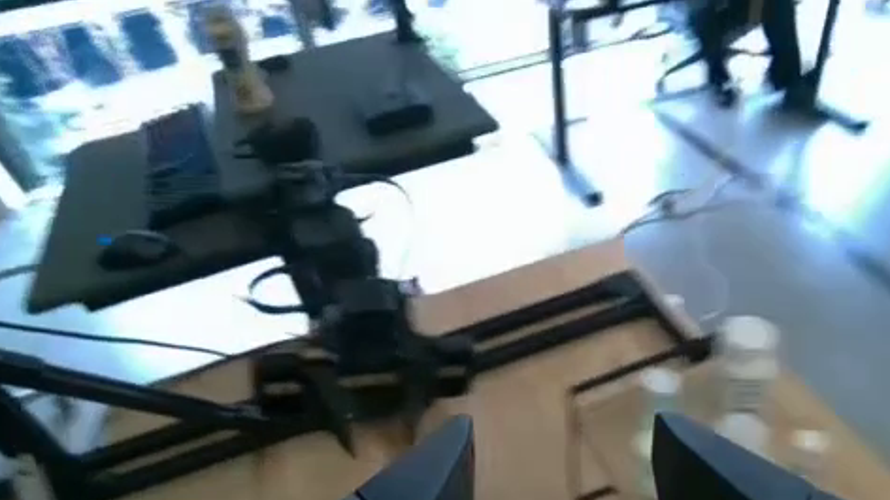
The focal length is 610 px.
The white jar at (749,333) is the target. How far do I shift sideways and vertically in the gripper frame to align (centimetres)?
You'd move 17.1 cm right and 11.1 cm down.
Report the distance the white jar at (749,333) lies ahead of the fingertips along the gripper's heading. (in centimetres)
35.0 cm.
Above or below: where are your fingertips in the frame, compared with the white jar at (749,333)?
The fingertips appear below the white jar at (749,333) in the frame.
